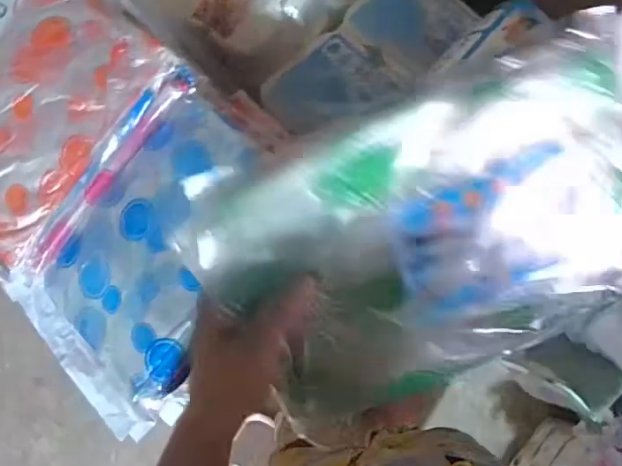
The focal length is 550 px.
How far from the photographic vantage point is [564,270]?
33.2 cm

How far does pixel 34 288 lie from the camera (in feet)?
1.899

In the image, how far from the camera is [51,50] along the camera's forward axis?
51.6cm

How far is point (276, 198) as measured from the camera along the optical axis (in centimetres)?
26.8

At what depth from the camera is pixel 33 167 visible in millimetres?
515

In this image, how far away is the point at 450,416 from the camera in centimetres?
121.1

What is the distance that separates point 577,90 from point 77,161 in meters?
0.458

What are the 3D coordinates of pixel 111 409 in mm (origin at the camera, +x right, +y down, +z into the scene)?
(-201, 174, 496)

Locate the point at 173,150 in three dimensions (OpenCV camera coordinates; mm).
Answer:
(-145, -88, 559)

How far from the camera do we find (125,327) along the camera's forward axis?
20.12 inches

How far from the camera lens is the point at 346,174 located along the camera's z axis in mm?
266

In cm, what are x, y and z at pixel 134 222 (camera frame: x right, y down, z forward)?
(-18.4, -1.2, 54.8)

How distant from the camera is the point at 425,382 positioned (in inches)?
14.17
